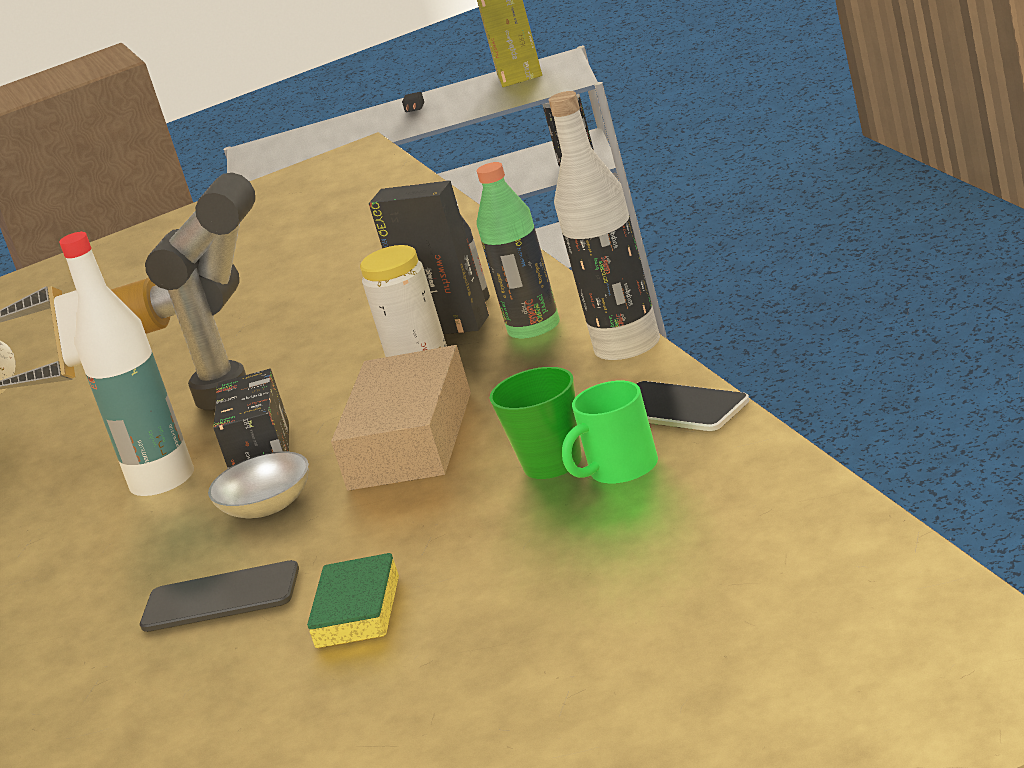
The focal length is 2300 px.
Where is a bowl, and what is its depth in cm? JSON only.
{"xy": [260, 484], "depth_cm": 249.2}
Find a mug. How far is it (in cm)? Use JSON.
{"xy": [611, 433], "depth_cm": 228.1}
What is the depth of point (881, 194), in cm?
510.5
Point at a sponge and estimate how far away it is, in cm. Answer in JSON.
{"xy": [353, 600], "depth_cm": 217.6}
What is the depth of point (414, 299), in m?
2.62
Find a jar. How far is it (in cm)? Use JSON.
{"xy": [401, 301], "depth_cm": 261.0}
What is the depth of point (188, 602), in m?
2.30
